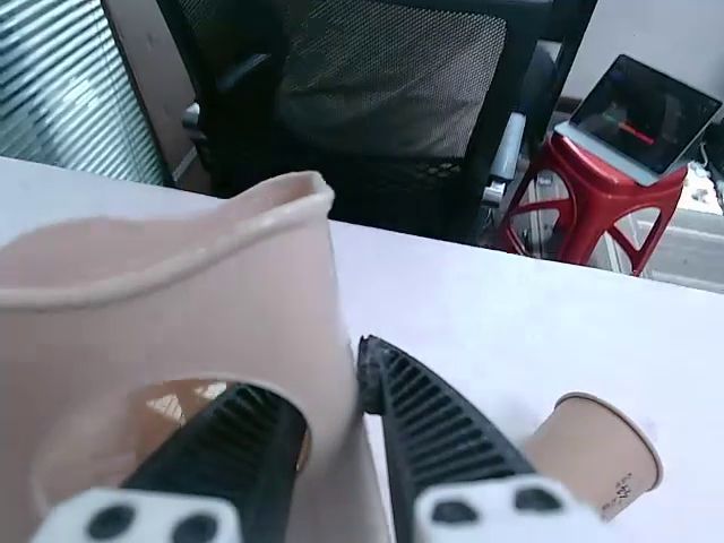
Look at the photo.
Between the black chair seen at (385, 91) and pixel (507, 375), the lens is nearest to pixel (507, 375).
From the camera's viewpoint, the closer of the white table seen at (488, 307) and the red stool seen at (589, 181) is the white table.
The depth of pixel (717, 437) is 0.360 meters.
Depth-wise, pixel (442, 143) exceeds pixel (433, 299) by 0.254 meters.
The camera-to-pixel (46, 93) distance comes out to 0.778 meters.
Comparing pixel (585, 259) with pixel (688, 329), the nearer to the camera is pixel (688, 329).
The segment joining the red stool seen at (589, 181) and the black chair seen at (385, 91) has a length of 0.540 meters.
